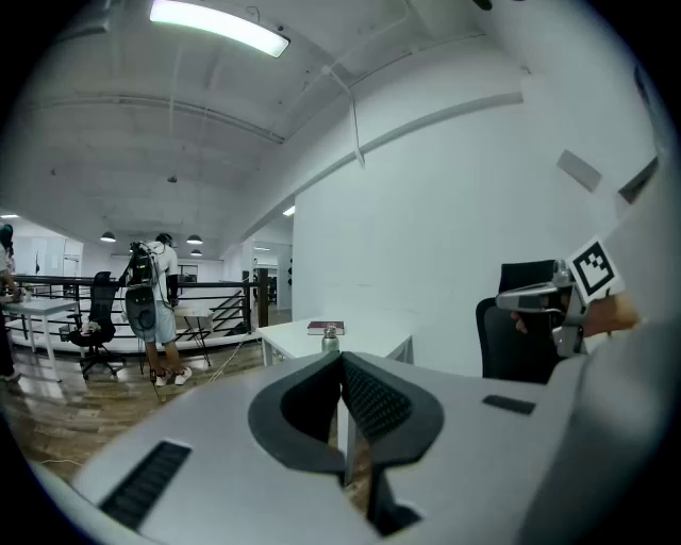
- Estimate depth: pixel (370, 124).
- 41.5 in
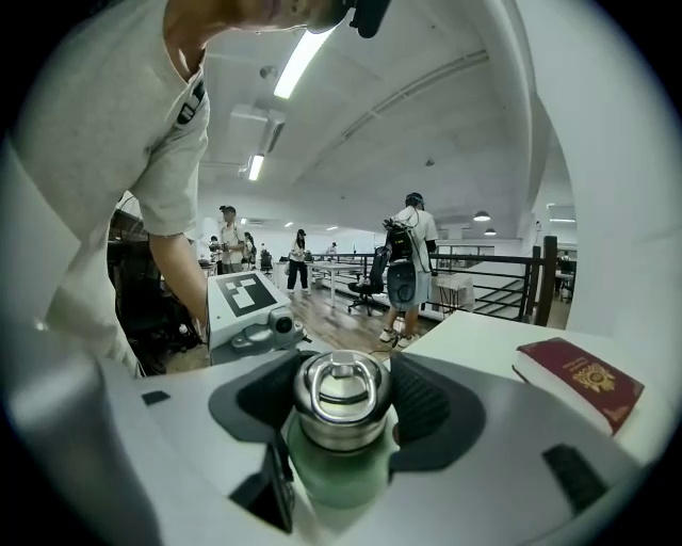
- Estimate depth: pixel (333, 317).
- 104.2 in
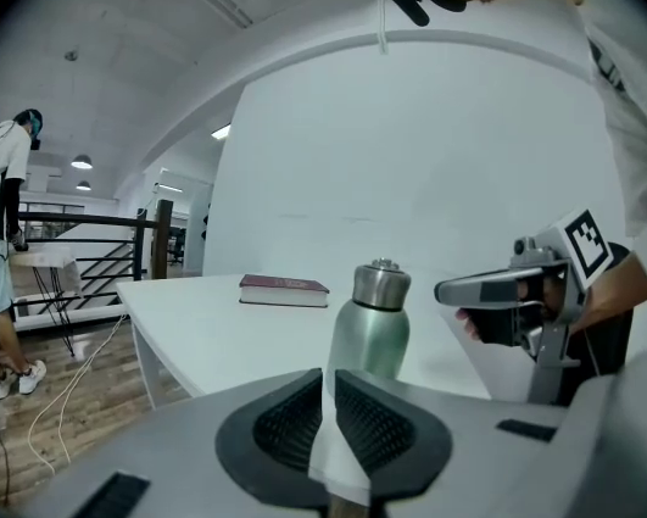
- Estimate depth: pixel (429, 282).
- 22.9 in
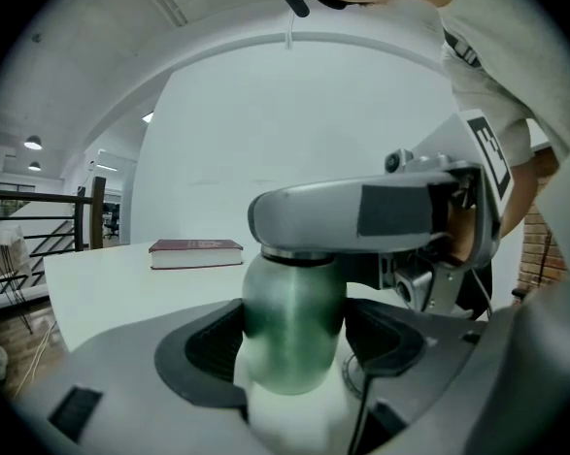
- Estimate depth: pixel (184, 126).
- 27.2 in
